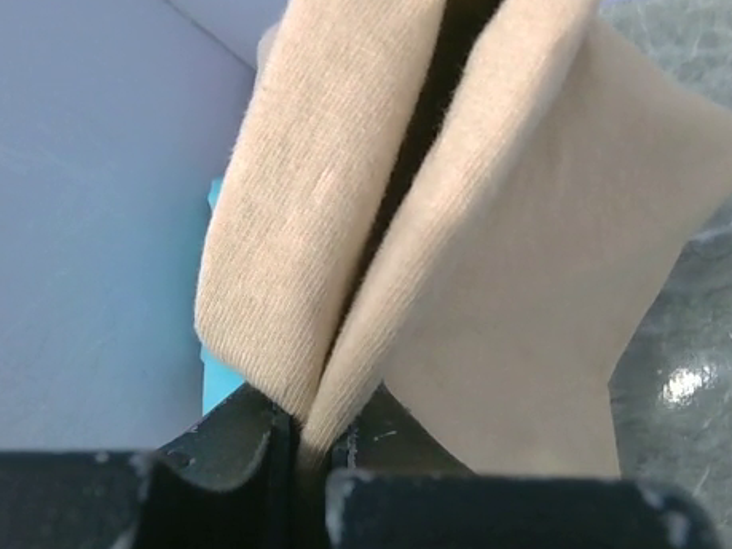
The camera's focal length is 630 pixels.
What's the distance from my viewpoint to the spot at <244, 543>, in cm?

approx. 5.1 centimetres

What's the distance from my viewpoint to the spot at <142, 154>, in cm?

approx. 44.2 centimetres

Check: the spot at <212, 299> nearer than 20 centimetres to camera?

yes

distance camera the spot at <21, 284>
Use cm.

approx. 35.9 centimetres

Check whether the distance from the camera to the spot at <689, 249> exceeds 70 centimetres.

no

